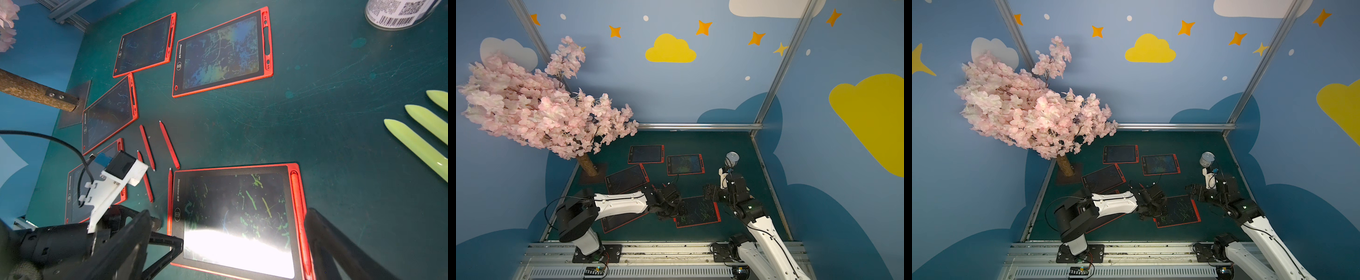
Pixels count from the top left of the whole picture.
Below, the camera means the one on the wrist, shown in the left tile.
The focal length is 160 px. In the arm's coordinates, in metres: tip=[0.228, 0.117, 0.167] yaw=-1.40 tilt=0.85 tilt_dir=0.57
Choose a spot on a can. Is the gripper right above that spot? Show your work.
Can: pixel (398, 12)
Where the gripper would land: (268, 199)
Gap right in the image ≈ 0.184 m
Gap up in the image ≈ 0.216 m
Image right, in the arm's axes = (cos(yaw), sin(yaw)) = (cos(-1.40), sin(-1.40)) = (0.170, -0.985)
Image up, in the arm's axes = (-sin(yaw), cos(yaw)) = (0.985, 0.170)
Move = gap right × image right + gap up × image up = 0.184 × (0.170, -0.985) + 0.216 × (0.985, 0.170) = (0.244, -0.145) m
New position = tip + move = (0.228, 0.117) + (0.244, -0.145) = (0.472, -0.028) m
Distance to move = √(0.244² + (-0.145)²) = 0.284 m
Lined up (within 0.02 m)? 0.284 ≥ 0.02, so no
